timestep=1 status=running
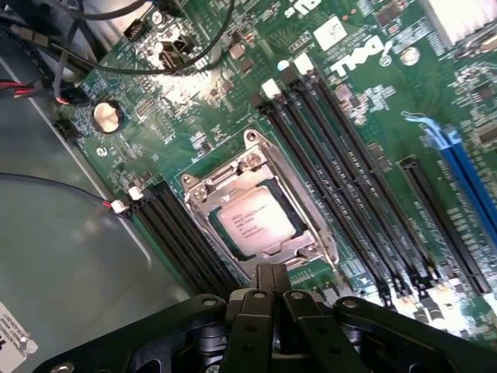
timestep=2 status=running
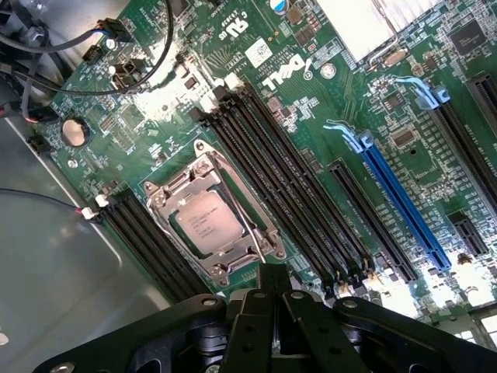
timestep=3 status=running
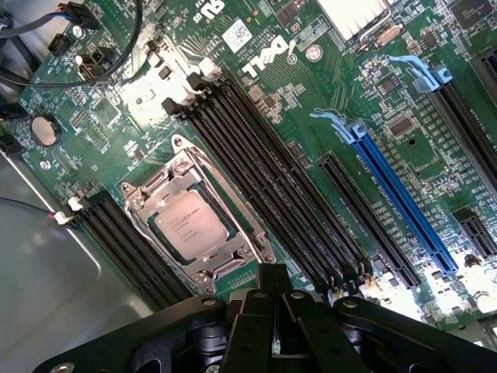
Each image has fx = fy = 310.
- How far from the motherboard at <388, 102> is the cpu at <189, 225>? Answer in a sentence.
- I'd say 138 millimeters.
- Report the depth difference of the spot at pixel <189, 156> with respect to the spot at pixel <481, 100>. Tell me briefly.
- 47 millimeters more distance.
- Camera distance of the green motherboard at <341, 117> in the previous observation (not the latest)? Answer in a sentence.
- The depth is 179 millimeters.
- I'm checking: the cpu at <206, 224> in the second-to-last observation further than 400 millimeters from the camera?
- no
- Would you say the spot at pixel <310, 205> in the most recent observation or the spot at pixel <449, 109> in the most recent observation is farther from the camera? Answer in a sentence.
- The spot at pixel <310, 205> in the most recent observation sits farther back.
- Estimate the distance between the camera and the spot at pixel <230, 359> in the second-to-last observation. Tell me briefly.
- 70 millimeters, roughly.
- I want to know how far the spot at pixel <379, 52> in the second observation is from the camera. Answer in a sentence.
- That's 156 millimeters.
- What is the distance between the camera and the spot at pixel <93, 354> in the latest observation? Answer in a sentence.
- It's 75 millimeters away.
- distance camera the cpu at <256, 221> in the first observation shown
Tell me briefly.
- Roughly 201 millimeters.
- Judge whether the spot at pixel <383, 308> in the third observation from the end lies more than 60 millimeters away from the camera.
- yes
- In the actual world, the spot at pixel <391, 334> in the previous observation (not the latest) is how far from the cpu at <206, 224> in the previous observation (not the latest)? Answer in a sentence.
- The distance is about 153 millimeters.
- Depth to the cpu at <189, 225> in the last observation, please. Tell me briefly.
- About 202 millimeters.
